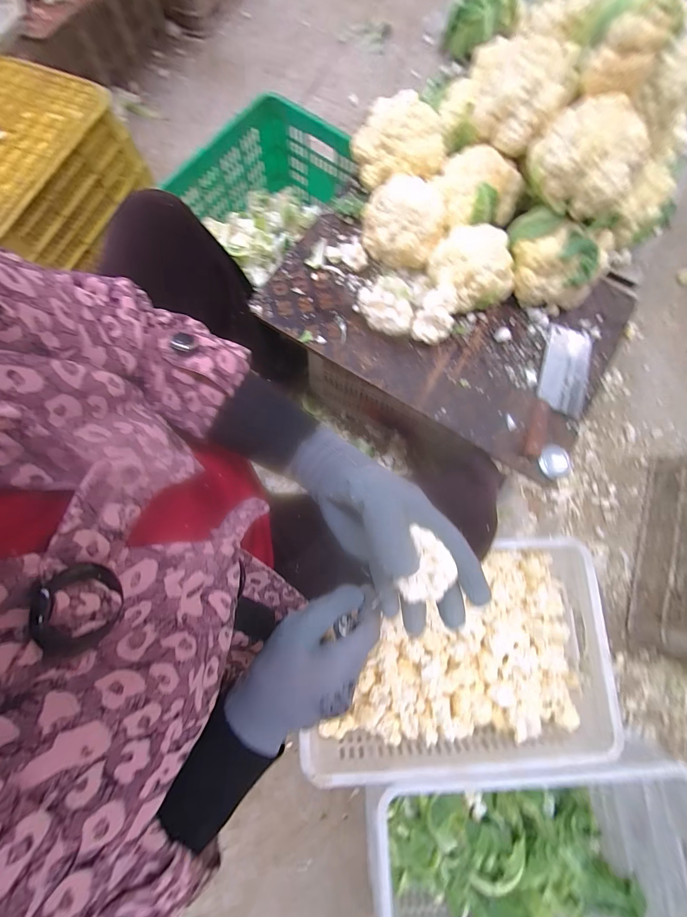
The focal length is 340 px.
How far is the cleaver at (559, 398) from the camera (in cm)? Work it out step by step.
Edges: (563, 326), (537, 457)
Actual span ≈ 27.2 cm
Span in pixels = √((563 − 537)² + (457 − 326)²) = 134 px
Distance from the camera = focal length × actual span ÷ span in pixels = 340 × 27.2 ÷ 134 = 69.0 cm
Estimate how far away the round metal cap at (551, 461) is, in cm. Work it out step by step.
Edges: (554, 445), (554, 481)
Actual span ≈ 6.8 cm
Span in pixels = 481 − 445 = 36 px
Distance from the camera = focal length × actual span ÷ span in pixels = 340 × 6.8 ÷ 36 = 64.2 cm
